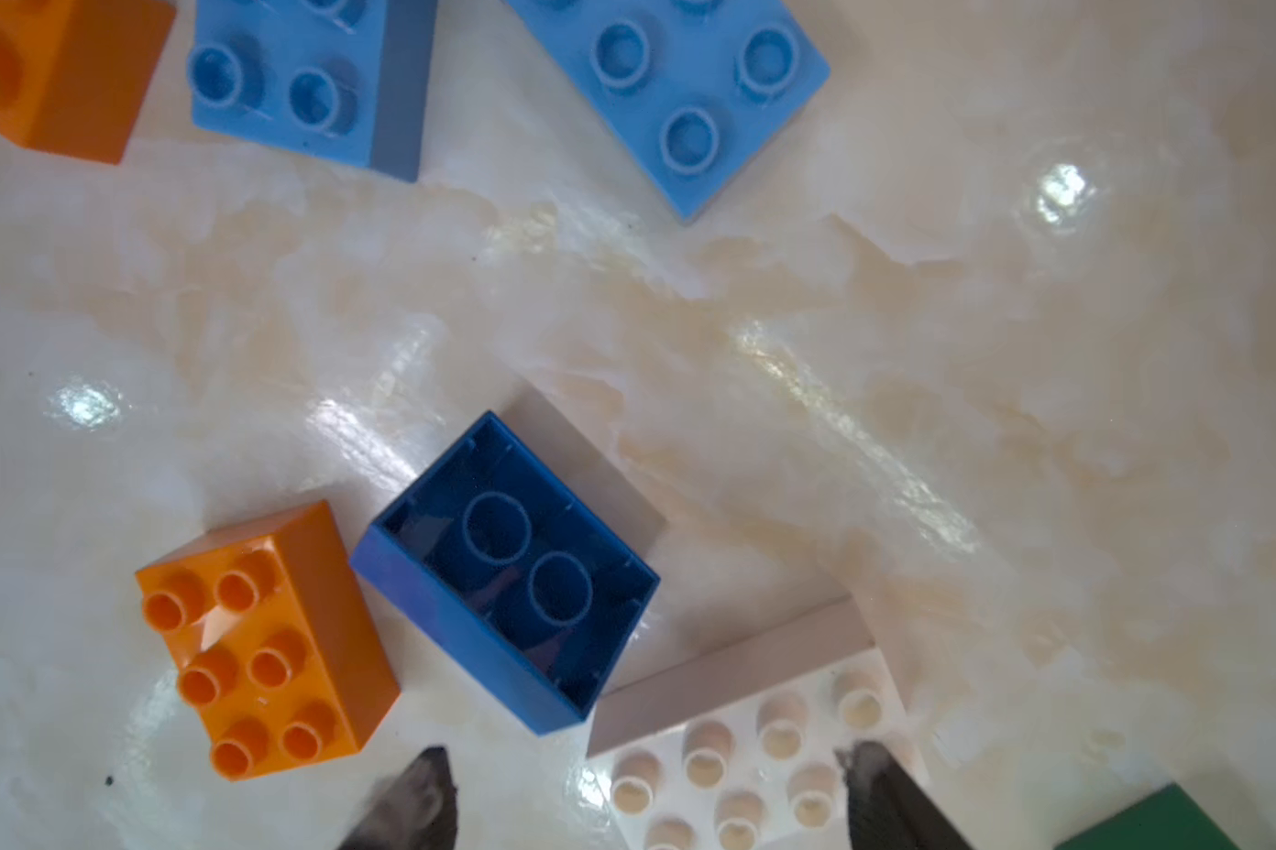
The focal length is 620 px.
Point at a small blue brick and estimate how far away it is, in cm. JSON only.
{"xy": [485, 552], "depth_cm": 11.4}
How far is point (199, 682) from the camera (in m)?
0.127
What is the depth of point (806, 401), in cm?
12.8
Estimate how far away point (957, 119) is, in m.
0.115
